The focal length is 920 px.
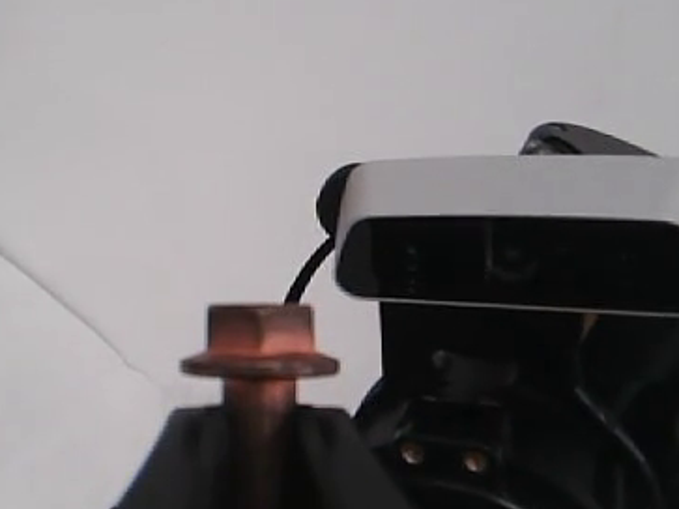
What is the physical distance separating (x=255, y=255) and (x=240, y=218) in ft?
0.11

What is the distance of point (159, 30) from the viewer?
0.73 metres

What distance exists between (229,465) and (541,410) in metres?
0.10

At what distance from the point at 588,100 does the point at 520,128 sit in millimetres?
49

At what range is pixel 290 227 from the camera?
74.3cm

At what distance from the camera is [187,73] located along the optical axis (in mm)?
731

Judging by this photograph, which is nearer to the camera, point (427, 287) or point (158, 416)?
point (427, 287)

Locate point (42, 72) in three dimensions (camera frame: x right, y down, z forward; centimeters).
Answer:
(-25.1, -15.4, 75.8)

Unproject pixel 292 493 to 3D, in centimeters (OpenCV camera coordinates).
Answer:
(-0.6, 2.8, 10.8)

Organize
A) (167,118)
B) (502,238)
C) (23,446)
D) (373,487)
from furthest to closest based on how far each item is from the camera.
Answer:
(167,118) → (23,446) → (502,238) → (373,487)

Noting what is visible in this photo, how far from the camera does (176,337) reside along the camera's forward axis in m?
0.79

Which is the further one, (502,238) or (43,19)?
(43,19)

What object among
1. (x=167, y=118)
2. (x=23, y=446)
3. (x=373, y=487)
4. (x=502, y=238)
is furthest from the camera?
(x=167, y=118)

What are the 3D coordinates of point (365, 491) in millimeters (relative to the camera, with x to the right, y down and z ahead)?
(2, 24, 93)

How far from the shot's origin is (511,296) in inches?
7.09

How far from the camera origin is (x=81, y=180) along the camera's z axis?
0.77 meters

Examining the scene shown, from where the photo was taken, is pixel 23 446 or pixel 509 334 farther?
pixel 23 446

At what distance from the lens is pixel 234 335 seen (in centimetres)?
10.9

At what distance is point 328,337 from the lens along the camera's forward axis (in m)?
0.76

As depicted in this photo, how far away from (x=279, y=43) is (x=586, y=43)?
222 millimetres

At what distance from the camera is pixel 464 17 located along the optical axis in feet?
2.23

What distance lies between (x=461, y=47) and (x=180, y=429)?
61.2 centimetres

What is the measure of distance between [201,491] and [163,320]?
2.325ft
